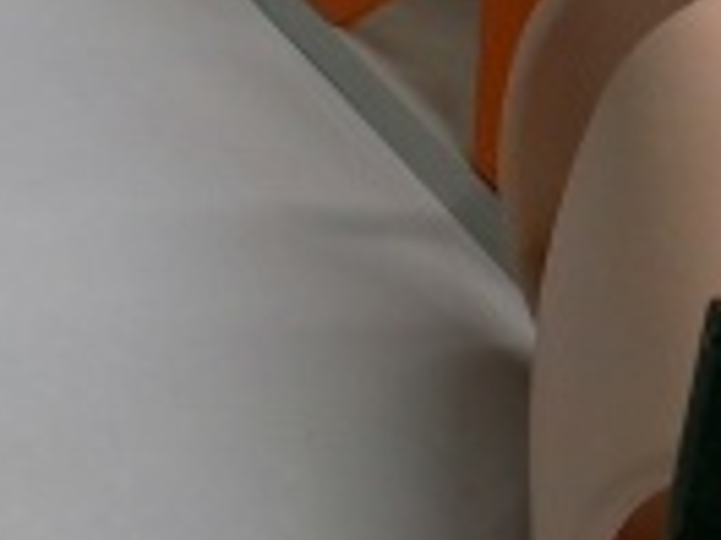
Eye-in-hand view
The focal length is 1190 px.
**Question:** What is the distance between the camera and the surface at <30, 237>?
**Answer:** Somewhere near 22.8cm.

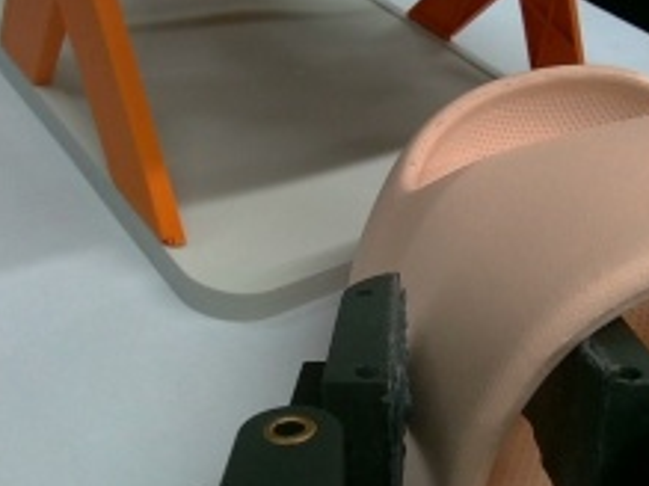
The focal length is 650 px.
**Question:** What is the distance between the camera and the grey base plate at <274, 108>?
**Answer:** Somewhere near 29.9cm.

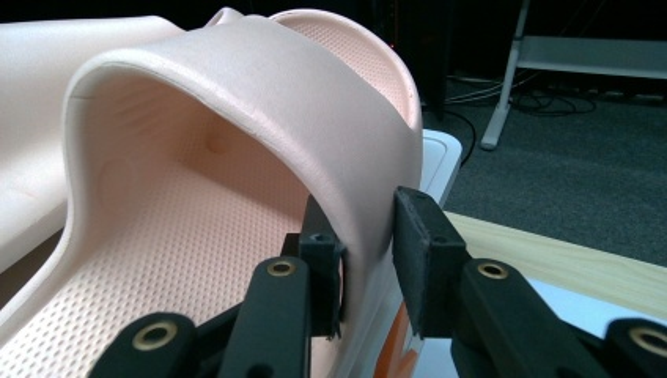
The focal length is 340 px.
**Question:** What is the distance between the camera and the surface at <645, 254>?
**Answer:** Somewhere near 111.8cm.

